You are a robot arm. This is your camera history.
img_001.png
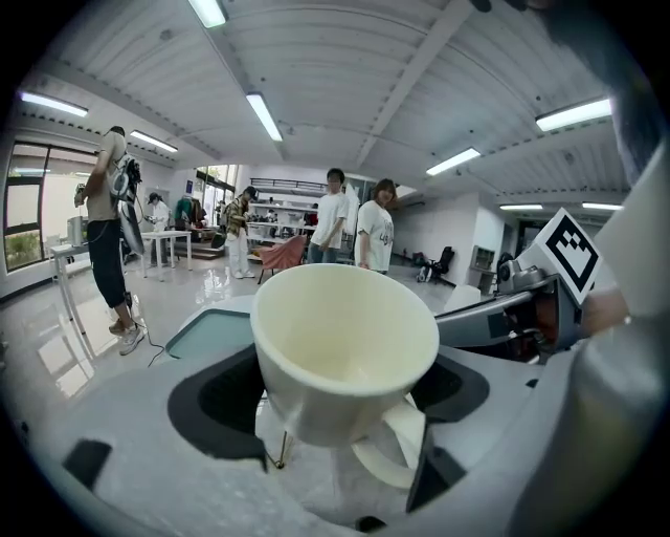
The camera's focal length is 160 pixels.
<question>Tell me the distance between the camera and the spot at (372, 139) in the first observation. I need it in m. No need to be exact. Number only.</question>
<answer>2.3</answer>
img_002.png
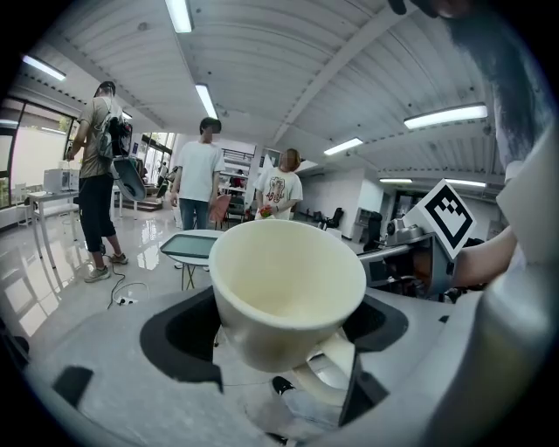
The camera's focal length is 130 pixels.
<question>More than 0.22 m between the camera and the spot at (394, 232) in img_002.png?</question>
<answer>nope</answer>
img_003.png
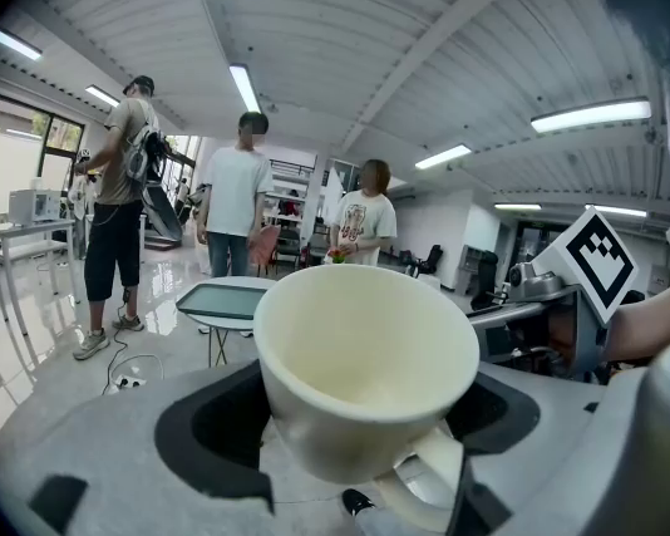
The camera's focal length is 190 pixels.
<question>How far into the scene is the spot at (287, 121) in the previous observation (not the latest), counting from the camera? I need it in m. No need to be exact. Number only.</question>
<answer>2.6</answer>
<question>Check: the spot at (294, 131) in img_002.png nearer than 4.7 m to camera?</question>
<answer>yep</answer>
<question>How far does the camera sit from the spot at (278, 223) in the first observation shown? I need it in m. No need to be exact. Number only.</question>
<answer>3.5</answer>
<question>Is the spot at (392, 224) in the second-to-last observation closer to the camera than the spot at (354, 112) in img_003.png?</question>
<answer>yep</answer>
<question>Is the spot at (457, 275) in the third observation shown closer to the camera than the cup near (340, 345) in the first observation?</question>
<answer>nope</answer>
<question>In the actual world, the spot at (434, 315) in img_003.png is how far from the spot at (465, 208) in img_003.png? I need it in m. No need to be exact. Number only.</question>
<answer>5.3</answer>
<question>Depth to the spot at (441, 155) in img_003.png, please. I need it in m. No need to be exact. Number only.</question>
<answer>2.3</answer>
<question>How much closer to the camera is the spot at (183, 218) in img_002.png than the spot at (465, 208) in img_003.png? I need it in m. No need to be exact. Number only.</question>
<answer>2.8</answer>
